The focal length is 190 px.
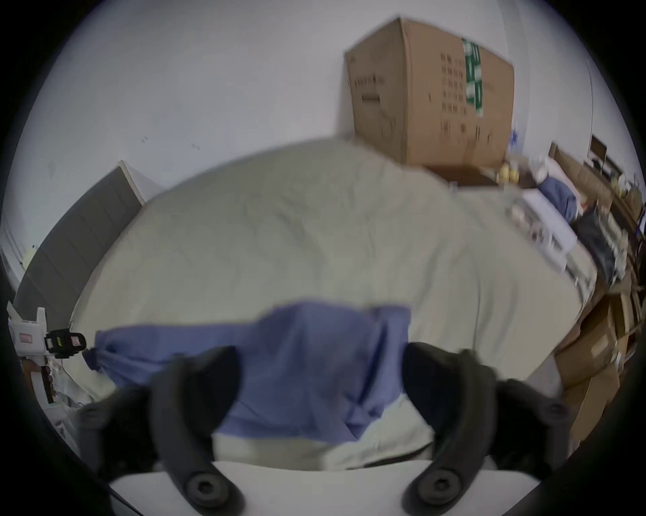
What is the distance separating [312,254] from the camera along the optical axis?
323 millimetres

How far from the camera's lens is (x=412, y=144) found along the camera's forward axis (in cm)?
48.8

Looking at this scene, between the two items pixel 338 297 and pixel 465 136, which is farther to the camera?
pixel 465 136

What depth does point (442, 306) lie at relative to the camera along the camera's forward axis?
0.231 metres

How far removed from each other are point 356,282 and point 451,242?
20.4 cm

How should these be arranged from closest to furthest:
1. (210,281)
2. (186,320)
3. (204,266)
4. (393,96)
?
(186,320) < (210,281) < (204,266) < (393,96)

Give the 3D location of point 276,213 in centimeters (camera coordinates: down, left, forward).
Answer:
(-10.4, 10.7, 42.4)

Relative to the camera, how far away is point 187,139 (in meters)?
0.774

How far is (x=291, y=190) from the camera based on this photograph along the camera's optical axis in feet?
1.611

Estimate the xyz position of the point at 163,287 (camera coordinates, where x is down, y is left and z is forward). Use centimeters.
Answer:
(6.3, 34.2, 31.4)

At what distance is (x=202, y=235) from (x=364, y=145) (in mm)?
735

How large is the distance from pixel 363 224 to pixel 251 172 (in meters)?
0.543

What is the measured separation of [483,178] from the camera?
0.478 meters

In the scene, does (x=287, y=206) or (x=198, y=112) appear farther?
(x=198, y=112)

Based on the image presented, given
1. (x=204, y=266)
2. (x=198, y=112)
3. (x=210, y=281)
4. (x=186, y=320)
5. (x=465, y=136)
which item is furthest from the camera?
(x=198, y=112)

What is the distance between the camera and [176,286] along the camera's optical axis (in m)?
0.314

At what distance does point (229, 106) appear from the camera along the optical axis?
0.723 metres

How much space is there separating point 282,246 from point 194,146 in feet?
3.381

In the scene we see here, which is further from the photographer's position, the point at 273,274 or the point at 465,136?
the point at 465,136

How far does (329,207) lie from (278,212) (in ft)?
0.385

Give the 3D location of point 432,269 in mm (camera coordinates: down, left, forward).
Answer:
(17, -173, 272)

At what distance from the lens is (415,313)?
0.761ft

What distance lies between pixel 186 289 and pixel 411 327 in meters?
0.386
